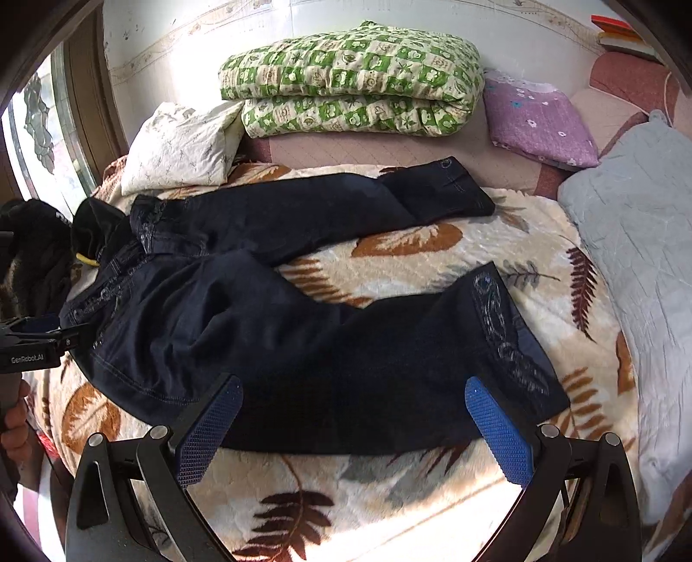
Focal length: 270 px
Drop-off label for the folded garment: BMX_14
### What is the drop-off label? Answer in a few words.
BMX_14

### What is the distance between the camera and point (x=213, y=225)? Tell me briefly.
It's about 38.5cm away.

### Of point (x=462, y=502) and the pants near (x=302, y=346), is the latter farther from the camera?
Yes

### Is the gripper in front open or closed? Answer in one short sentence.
The gripper is open.

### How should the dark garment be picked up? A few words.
Pinch the fabric by an edge.

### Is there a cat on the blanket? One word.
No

